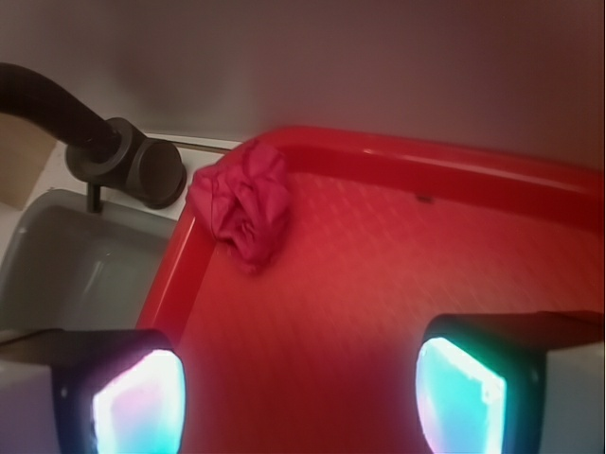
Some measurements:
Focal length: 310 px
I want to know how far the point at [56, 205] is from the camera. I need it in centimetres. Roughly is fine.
Approx. 22 cm
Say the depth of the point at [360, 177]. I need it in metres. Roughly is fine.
Approx. 0.15 m
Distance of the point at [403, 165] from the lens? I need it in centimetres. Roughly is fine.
Approx. 14 cm
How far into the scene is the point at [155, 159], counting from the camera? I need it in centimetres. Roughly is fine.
Approx. 17 cm
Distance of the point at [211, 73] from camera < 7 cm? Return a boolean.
False
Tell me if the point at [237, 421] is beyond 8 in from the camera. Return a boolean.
False
